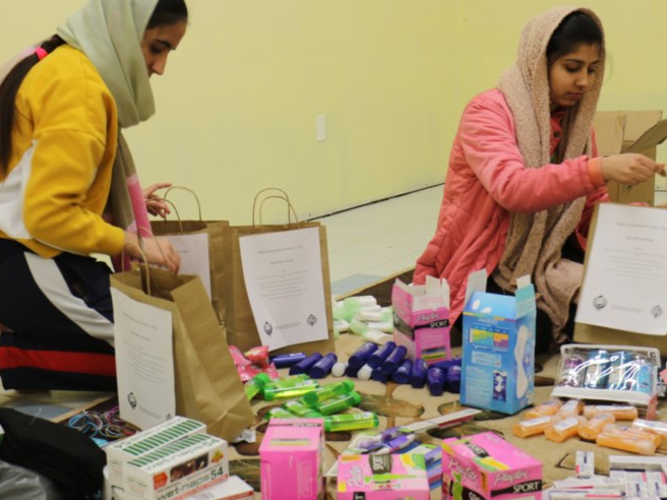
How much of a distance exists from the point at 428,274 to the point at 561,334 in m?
0.39

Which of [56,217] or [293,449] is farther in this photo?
[56,217]

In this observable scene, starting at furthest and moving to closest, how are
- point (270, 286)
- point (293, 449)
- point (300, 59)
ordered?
point (300, 59) > point (270, 286) > point (293, 449)

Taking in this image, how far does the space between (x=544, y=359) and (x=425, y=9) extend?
3667 millimetres

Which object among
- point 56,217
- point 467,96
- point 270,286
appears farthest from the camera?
point 467,96

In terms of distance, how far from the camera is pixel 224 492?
1.51 meters

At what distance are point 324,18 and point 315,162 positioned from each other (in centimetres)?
74

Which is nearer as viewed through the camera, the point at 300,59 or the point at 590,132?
the point at 590,132

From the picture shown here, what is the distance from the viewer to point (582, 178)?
2.18 metres

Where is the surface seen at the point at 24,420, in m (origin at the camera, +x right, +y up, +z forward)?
(-0.56, -0.31, 1.63)

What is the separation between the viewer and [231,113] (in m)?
4.08

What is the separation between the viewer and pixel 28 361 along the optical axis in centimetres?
216

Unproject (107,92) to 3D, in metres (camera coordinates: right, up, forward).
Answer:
(-0.50, 0.35, 1.97)

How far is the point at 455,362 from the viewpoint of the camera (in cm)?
220

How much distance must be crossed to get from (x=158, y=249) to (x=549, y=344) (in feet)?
3.57

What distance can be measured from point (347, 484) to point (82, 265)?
0.98m

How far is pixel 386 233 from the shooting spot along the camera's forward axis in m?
4.27

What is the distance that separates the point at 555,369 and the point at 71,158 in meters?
1.28

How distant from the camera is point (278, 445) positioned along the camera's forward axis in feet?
4.75

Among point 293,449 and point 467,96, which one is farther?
point 467,96

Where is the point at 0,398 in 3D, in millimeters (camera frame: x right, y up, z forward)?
(-850, -380, 2287)

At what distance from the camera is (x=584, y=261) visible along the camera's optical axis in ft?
7.87

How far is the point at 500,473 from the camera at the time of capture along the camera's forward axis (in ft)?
4.33
